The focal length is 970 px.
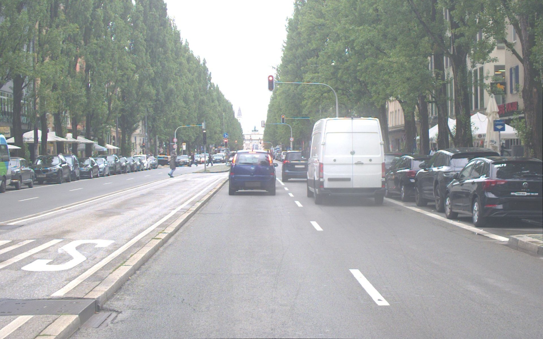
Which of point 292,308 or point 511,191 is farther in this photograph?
point 511,191

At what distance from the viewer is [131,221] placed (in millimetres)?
19794

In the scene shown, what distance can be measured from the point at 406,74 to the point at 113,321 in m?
43.0

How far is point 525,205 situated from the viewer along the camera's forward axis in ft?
62.6

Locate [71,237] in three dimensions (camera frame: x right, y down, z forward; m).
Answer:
(-3.25, 1.17, 15.88)

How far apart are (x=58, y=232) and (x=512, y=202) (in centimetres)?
871

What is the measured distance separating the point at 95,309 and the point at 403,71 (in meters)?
43.3

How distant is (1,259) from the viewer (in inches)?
505

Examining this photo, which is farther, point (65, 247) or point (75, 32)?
point (75, 32)

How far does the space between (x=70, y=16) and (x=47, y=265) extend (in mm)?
61403

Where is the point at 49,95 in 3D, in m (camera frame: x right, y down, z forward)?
(-15.78, -5.00, 69.56)

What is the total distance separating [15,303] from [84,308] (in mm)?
802

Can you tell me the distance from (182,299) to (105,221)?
975cm

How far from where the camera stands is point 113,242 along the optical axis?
15135 mm

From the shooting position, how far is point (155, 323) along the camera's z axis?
8.74 meters

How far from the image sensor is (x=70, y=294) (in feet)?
31.7

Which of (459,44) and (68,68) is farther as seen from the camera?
(68,68)

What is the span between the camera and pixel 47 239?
612 inches

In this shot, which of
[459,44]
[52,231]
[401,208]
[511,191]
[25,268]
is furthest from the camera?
[459,44]

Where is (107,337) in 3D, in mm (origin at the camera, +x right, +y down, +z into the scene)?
(-1338, 1413, 8017)

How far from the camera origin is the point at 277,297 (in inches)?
400

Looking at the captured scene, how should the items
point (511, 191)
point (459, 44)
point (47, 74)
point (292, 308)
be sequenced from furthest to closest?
point (47, 74), point (459, 44), point (511, 191), point (292, 308)

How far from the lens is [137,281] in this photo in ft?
36.7
